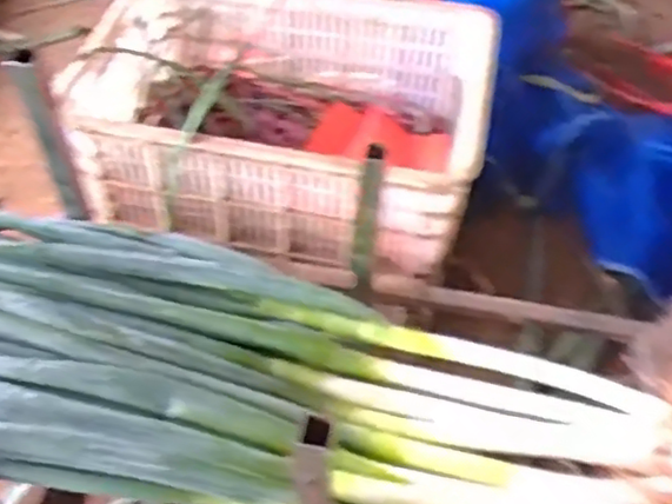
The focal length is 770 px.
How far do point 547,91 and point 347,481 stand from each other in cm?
83.7

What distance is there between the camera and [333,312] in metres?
0.830

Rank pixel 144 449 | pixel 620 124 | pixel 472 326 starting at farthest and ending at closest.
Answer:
pixel 620 124
pixel 472 326
pixel 144 449

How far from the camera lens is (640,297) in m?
1.129

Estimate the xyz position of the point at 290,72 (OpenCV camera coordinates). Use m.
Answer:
(-0.072, -0.278, 1.184)

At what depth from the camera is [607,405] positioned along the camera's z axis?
0.817 metres

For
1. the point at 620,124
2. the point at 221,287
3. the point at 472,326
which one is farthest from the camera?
the point at 620,124

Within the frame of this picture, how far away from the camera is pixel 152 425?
68.9 cm

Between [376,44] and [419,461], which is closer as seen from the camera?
[419,461]

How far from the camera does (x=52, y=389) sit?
705mm

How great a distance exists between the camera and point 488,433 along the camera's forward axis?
76.6cm

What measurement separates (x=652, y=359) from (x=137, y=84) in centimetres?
77.1

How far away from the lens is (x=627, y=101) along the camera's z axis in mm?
1344

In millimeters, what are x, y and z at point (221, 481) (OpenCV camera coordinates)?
(-103, 205, 680)

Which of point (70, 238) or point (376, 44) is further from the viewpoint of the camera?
point (376, 44)

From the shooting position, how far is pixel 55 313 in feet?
2.468

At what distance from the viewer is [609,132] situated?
1272mm

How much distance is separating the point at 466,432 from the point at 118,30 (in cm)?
72.8

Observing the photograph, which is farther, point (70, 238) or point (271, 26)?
point (271, 26)

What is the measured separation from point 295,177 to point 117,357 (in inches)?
12.48

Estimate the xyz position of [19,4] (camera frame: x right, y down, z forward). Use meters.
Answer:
(-0.678, -0.531, 1.585)

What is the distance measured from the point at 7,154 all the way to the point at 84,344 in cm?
69.6

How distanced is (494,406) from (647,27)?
1.034 meters
